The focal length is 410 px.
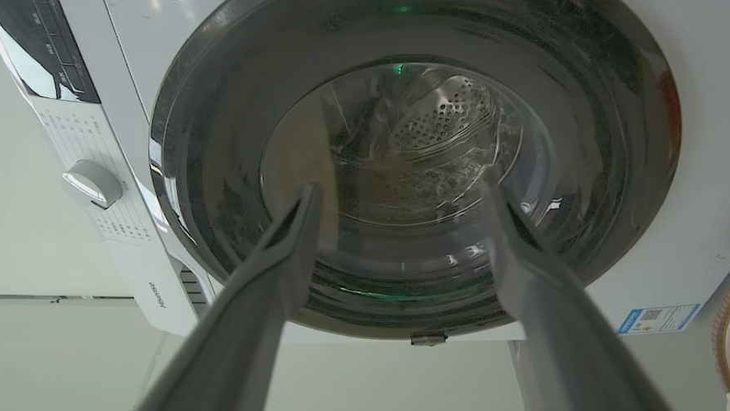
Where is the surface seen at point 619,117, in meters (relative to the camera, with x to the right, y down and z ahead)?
(0.214, -0.074, 0.323)

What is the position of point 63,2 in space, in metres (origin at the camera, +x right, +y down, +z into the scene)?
(-0.245, -0.165, 0.330)

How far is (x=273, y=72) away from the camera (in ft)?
1.002

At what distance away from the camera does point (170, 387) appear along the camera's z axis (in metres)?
0.065

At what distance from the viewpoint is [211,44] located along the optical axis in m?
0.297

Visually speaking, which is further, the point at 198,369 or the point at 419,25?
the point at 419,25

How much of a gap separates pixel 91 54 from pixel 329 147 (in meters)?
0.223

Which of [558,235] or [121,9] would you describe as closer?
[121,9]

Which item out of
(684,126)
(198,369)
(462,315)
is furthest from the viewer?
(462,315)

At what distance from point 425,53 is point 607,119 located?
0.168 meters

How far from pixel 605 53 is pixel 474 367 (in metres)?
1.214

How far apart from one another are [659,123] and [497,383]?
115.2cm

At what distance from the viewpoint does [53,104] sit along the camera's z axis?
0.401 metres

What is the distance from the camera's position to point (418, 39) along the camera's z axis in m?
0.289

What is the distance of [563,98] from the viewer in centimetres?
32.2

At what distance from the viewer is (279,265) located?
88 mm

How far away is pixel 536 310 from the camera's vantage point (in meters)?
0.083

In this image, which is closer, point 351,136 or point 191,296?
point 351,136

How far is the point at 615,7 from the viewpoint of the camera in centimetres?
27.3

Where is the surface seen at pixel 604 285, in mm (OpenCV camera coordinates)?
(318, 106, 527)

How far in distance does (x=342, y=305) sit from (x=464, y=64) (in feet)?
1.122

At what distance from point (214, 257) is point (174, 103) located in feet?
0.603

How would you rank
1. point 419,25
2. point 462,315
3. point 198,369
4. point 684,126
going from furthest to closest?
1. point 462,315
2. point 684,126
3. point 419,25
4. point 198,369
